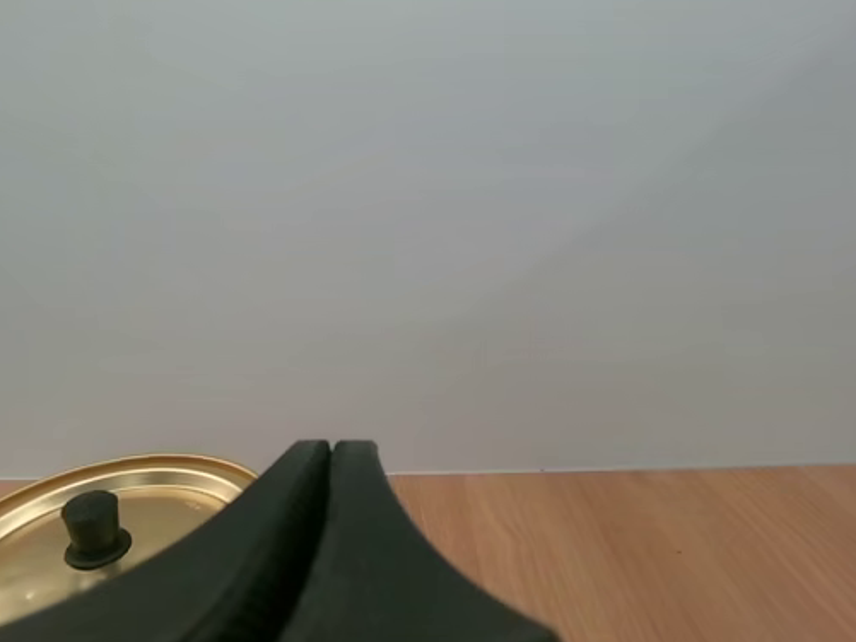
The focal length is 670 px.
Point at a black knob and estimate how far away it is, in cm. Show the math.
Pixel: (99, 540)
Opposite edges: (79, 496), (103, 564)
Apparent span = √((103 − 79)² + (564 − 496)²) = 72 px
Real span ≈ 3.2 cm
Distance from the camera = focal length × real span / apparent span = 670 × 3.2 / 72 = 29.8 cm
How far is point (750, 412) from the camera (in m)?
0.514
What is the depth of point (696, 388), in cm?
50.7
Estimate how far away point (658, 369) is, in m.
0.501
